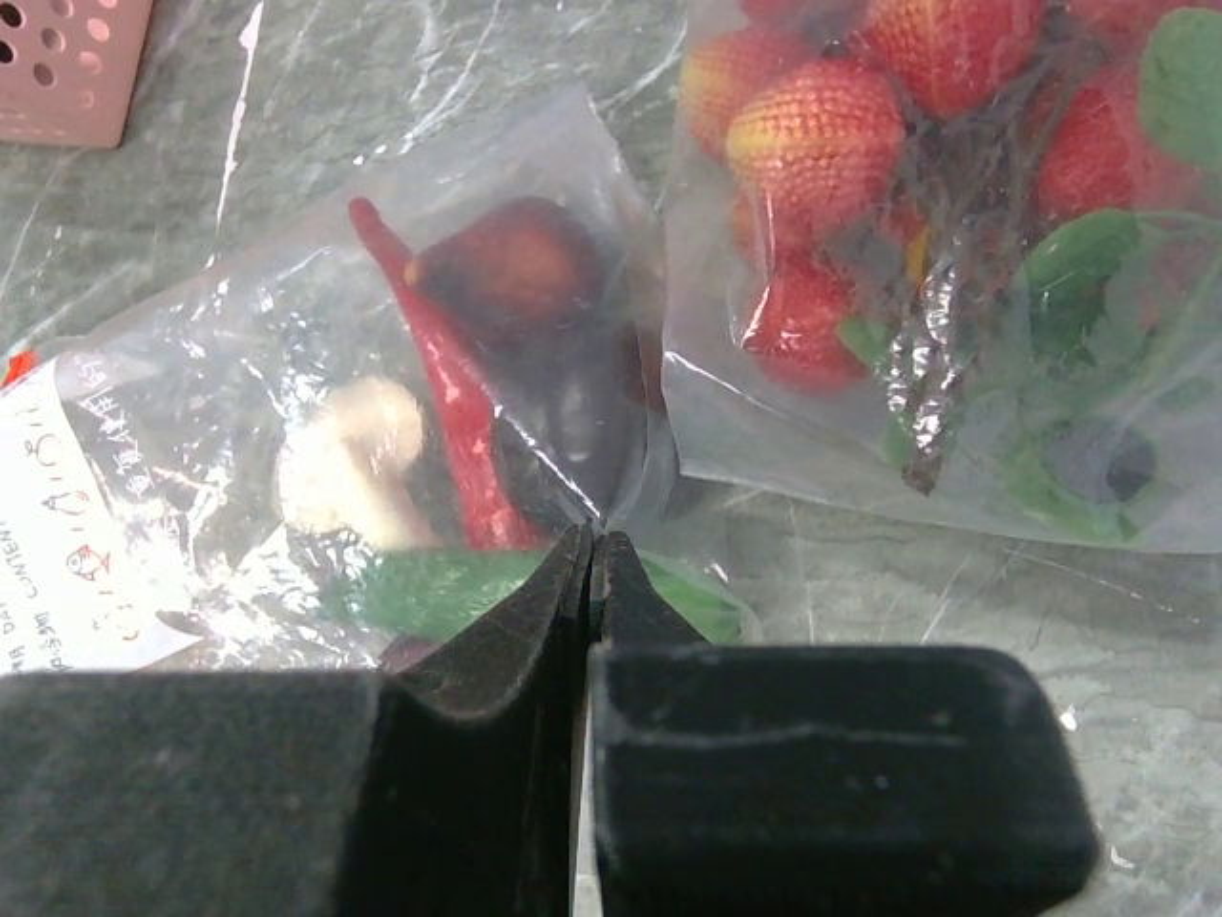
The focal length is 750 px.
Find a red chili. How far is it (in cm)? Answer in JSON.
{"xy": [493, 526], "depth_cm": 23.3}
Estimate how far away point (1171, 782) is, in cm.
18.9
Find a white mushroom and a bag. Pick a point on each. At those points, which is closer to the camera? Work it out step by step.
White mushroom: at (340, 467), depth ≈ 24.5 cm
Bag: at (944, 228), depth ≈ 15.3 cm
Depths: 15.3 < 24.5
Closer: bag
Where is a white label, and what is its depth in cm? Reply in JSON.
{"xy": [73, 612], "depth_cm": 20.6}
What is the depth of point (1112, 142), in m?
0.145
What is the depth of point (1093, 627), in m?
0.198
